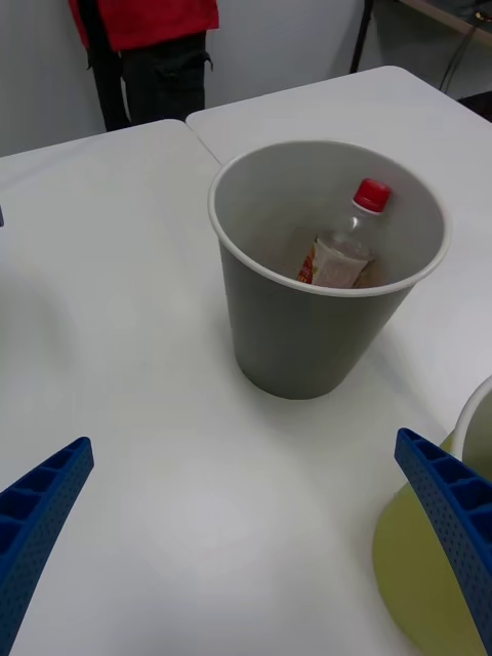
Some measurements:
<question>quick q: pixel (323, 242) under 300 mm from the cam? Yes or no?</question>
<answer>no</answer>
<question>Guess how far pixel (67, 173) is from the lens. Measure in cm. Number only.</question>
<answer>72</answer>
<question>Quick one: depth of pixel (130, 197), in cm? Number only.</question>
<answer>69</answer>
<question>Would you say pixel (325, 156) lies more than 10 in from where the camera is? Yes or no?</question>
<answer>yes</answer>
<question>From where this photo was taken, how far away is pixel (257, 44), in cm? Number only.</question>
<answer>169</answer>
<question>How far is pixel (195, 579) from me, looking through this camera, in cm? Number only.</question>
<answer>37</answer>
